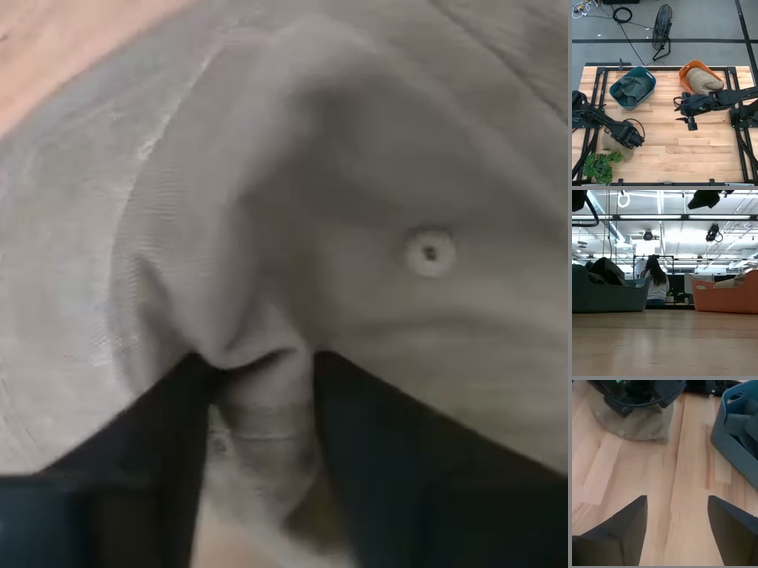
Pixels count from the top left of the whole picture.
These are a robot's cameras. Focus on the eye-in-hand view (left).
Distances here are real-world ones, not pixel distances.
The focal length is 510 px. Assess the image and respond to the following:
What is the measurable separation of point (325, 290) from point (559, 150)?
5.6cm

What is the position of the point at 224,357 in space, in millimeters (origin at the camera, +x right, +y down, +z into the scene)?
(-13, 16, 111)

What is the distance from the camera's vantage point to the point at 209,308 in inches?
4.38

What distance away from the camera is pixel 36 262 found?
0.117m

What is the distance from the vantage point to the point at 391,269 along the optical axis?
0.127 meters

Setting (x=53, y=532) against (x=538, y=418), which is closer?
(x=53, y=532)

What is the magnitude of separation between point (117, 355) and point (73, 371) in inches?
0.60

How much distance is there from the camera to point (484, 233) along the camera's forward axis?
0.403ft

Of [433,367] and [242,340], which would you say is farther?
[433,367]

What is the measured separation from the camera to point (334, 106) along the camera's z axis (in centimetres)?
10.7

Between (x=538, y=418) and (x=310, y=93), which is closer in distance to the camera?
(x=310, y=93)

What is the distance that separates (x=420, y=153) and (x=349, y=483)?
0.225 ft

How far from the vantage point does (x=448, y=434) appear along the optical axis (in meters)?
0.072

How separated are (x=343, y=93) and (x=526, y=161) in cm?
4.0

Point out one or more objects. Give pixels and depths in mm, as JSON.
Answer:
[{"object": "top button", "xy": [430, 250], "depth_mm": 126}]

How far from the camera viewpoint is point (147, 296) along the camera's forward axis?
11.1cm

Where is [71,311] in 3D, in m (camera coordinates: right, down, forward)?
(-0.053, 0.007, 0.121)

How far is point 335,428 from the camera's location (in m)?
0.092
